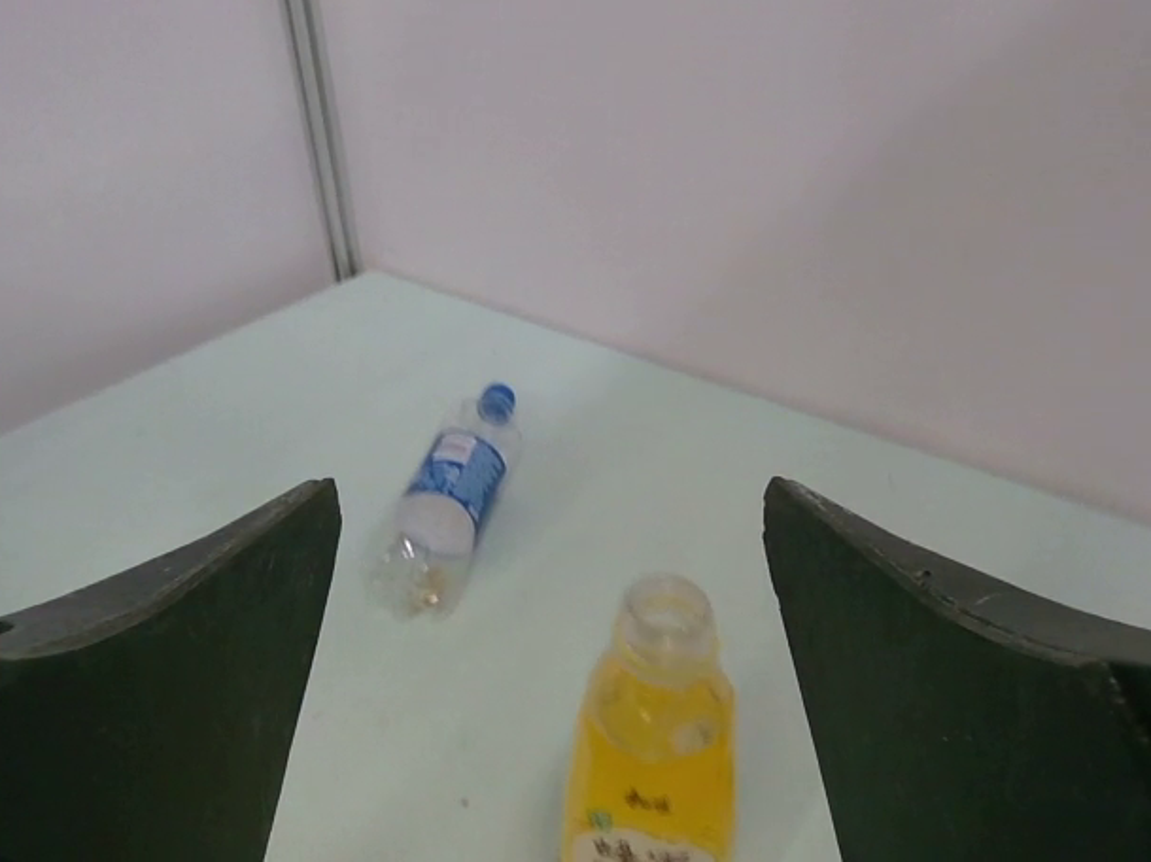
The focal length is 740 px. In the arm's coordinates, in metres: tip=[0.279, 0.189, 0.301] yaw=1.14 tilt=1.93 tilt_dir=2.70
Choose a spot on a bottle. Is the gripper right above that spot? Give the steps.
Bottle: at (649, 796)
Spot straight below the gripper: below the picture
Error right in the picture ~ 0.027 m
Error up in the picture ~ 0.017 m
Picture right, in the arm's axes = (cos(yaw), sin(yaw)) = (cos(1.14), sin(1.14)) = (0.418, 0.909)
Picture up, in the arm's axes = (-sin(yaw), cos(yaw)) = (-0.909, 0.418)
Move = error right * picture right + error up * picture up = 0.027 * (0.418, 0.909) + 0.017 * (-0.909, 0.418) = (-0.004, 0.032) m
Target = tip + move = (0.279, 0.189) + (-0.004, 0.032) = (0.275, 0.221) m
Length of the move = sqrt((-0.004)**2 + 0.032**2) = 0.032 m
Lined up (within 0.02 m)? 0.032 >= 0.02, so no
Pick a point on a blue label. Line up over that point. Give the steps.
Blue label: at (463, 465)
Spot straight below the gripper: below the picture
Error right in the picture ~ -0.071 m
Error up in the picture ~ 0.323 m
Picture right, in the arm's axes = (cos(yaw), sin(yaw)) = (cos(1.14), sin(1.14)) = (0.418, 0.909)
Picture up, in the arm's axes = (-sin(yaw), cos(yaw)) = (-0.909, 0.418)
Move = error right * picture right + error up * picture up = -0.071 * (0.418, 0.909) + 0.323 * (-0.909, 0.418) = (-0.323, 0.070) m
Target = tip + move = (0.279, 0.189) + (-0.323, 0.070) = (-0.044, 0.259) m
Length of the move = sqrt((-0.323)**2 + 0.070**2) = 0.330 m
Lined up already (within 0.02 m)? 0.330 >= 0.02, so no
